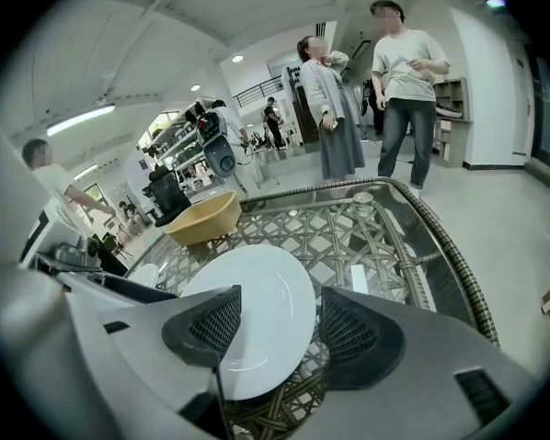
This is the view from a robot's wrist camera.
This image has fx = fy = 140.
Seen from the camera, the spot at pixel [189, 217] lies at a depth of 0.324 metres.
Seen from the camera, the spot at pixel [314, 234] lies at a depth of 0.184 metres.
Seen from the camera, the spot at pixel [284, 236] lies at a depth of 0.204 metres.
